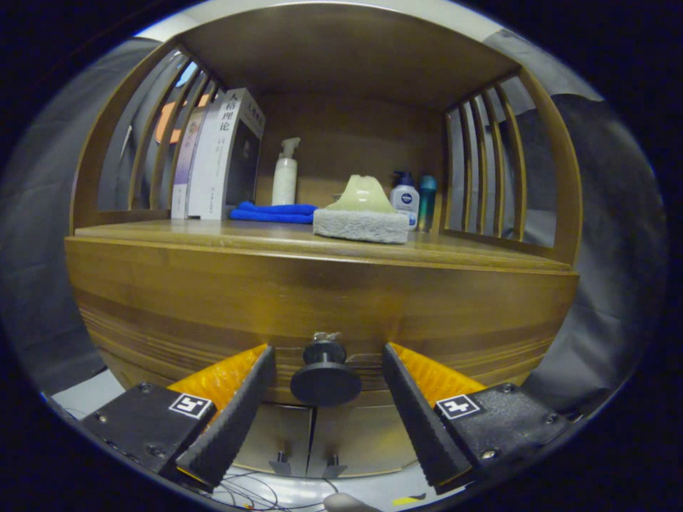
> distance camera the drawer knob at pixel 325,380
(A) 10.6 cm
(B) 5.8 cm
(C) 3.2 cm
A
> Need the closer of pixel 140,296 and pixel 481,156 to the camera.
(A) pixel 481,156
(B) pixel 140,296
B
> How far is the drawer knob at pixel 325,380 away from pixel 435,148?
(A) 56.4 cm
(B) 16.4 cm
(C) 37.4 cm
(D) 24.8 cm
A
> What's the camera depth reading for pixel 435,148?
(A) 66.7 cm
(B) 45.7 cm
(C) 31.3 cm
B
